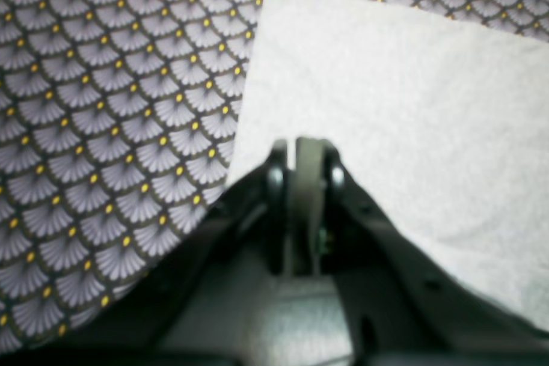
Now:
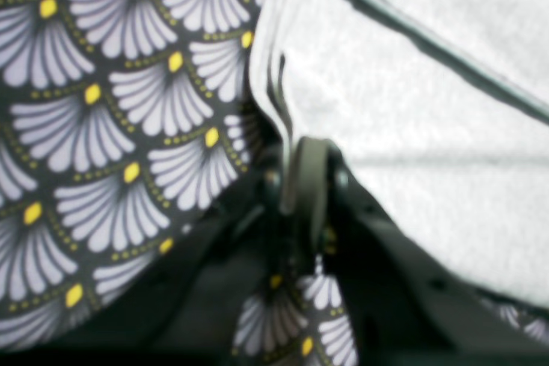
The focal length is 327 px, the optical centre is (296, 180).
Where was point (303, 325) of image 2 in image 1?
out of view
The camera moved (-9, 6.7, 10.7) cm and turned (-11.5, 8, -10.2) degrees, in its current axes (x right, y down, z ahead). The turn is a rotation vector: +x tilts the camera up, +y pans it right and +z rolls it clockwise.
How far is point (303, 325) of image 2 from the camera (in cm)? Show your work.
In image 1: out of view, so can't triangulate
Depth by eye ≈ 11.3 cm
